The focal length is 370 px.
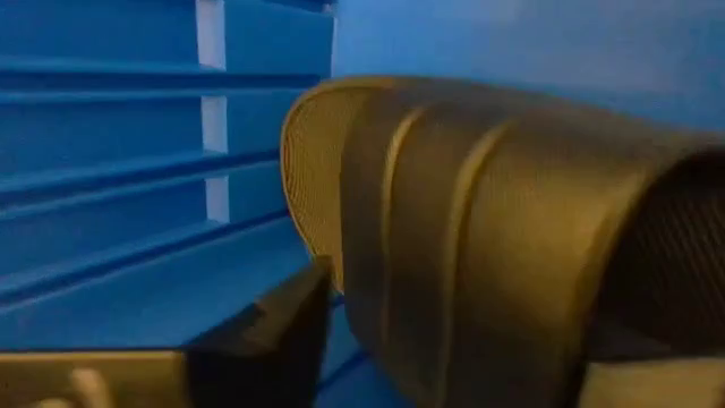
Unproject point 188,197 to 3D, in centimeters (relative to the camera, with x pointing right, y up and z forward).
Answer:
(-6.1, 0.3, 12.5)

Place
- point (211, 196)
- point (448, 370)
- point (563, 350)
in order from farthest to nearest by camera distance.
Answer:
point (211, 196)
point (448, 370)
point (563, 350)

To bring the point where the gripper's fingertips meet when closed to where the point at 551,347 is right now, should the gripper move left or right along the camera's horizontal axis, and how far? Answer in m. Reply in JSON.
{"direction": "right", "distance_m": 0.022}

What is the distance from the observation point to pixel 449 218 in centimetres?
7.7

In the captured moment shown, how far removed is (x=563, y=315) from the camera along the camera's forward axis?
2.64 inches

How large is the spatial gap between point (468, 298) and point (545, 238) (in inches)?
0.84

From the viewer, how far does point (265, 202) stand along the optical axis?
0.149m

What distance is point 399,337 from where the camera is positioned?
100mm

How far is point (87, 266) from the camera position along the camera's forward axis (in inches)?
4.37

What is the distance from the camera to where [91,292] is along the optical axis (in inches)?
4.50

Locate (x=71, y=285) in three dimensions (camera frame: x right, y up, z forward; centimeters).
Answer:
(-8.9, -2.4, 11.0)

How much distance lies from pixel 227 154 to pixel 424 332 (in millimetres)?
89

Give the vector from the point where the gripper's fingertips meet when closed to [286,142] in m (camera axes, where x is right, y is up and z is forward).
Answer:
(-0.040, 0.043, 0.028)

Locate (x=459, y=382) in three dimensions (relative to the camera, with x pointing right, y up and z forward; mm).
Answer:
(22, -41, 86)

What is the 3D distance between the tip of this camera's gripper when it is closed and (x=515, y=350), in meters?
0.042

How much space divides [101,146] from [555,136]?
0.115 meters

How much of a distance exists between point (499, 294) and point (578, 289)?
0.014 metres

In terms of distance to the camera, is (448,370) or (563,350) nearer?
(563,350)

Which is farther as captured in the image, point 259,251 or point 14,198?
point 259,251

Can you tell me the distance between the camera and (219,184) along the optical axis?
131mm

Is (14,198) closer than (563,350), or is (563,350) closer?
(563,350)

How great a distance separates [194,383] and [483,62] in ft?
0.422

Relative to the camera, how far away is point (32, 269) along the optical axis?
0.337ft

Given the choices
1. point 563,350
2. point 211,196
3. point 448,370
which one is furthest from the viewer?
point 211,196

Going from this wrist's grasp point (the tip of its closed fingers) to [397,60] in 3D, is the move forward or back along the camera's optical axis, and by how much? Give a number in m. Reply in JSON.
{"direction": "forward", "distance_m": 0.038}

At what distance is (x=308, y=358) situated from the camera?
0.077 meters
